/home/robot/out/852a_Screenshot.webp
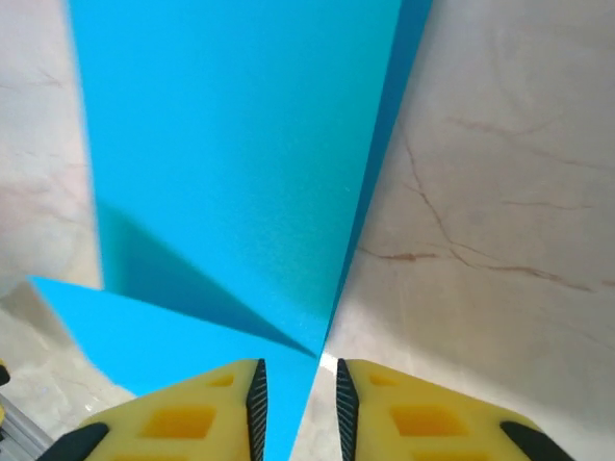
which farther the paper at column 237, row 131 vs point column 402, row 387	paper at column 237, row 131
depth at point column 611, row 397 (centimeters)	8.1
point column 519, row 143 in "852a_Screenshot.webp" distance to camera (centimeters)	7.2
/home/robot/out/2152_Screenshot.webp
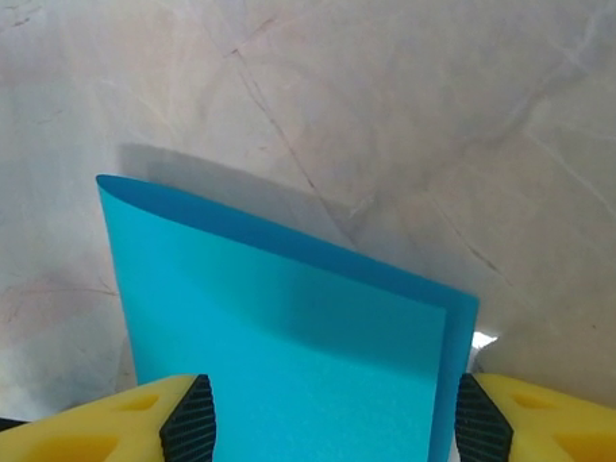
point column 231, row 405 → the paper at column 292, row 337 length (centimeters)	3.5
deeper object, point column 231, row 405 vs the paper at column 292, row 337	point column 231, row 405
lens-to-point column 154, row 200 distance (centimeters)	12.5
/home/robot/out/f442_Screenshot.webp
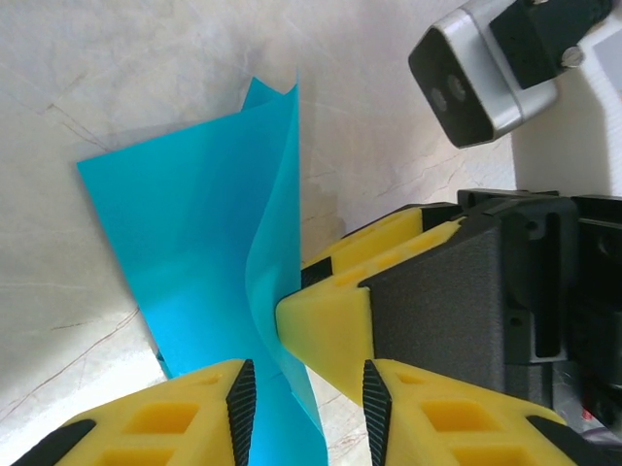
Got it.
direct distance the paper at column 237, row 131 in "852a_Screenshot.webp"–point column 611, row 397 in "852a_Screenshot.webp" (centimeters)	9.8
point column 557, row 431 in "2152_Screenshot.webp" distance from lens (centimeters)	6.9
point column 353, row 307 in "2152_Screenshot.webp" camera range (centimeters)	9.9
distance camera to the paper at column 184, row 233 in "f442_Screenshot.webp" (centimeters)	12.0
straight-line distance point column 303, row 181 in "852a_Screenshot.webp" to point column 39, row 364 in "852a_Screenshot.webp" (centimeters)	23.8
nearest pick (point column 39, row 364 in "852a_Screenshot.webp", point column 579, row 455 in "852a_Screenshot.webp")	point column 579, row 455 in "852a_Screenshot.webp"
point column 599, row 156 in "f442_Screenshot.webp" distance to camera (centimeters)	10.9
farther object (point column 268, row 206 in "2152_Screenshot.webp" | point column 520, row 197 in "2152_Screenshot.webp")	point column 268, row 206 in "2152_Screenshot.webp"
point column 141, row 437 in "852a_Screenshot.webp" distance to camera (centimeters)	6.0
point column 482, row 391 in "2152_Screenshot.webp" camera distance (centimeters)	8.0
